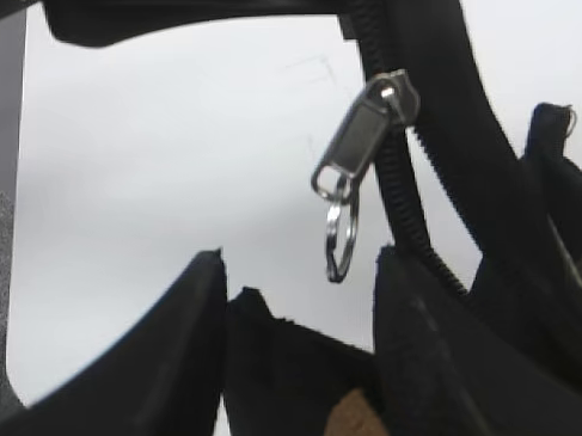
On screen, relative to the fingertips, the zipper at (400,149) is higher.
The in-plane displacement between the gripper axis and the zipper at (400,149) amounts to 0.02 m right and 0.03 m up.
